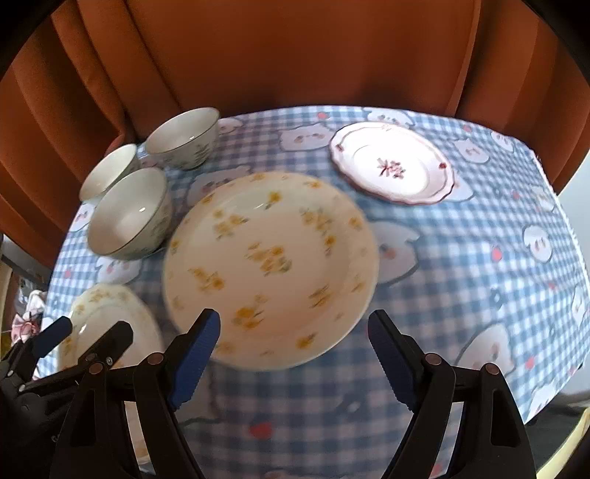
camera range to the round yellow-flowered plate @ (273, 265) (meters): 0.23
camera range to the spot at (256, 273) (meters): 0.22
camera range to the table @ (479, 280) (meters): 0.20
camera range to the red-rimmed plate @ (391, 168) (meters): 0.28
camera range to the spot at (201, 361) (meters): 0.08
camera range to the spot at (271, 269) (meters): 0.22
